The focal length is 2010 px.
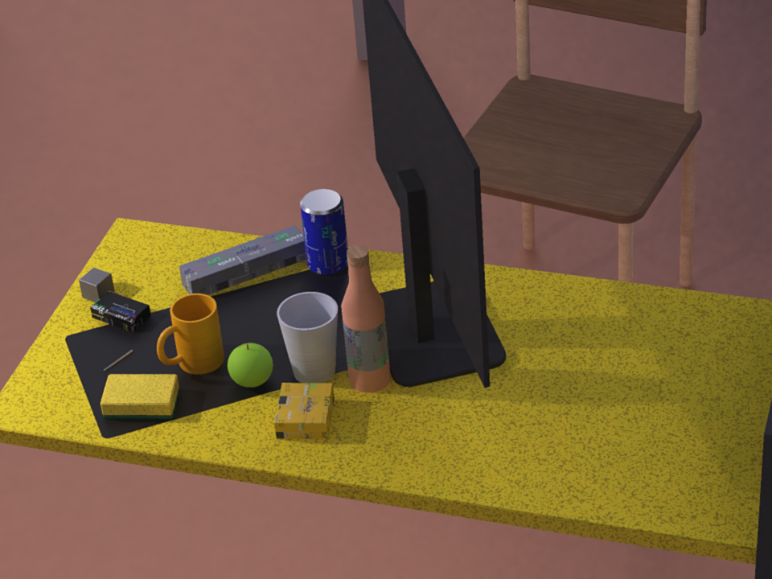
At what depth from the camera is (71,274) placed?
468.7cm

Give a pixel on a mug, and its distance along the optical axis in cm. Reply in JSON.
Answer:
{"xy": [194, 334], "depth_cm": 289.5}

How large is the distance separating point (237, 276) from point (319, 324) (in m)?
0.236

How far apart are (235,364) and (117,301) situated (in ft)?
0.911

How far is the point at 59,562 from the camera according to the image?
394.3 cm

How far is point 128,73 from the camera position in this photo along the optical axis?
17.654 feet

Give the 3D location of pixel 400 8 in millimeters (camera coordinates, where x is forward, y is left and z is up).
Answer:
(5316, -37, 744)

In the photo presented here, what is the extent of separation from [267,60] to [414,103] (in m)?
2.699

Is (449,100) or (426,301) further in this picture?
(449,100)

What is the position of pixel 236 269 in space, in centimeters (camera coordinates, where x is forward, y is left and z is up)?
(308.9, 23.1, 3.0)

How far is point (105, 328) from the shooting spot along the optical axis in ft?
9.978

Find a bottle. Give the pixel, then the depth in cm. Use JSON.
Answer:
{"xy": [364, 326], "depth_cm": 280.8}

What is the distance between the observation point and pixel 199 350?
2913 mm

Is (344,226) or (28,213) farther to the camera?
(28,213)

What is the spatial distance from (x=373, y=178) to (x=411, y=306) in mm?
1998

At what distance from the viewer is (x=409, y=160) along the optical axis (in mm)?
2854

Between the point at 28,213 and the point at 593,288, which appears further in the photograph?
the point at 28,213

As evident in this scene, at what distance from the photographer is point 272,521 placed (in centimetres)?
399.3

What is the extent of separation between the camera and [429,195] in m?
2.770
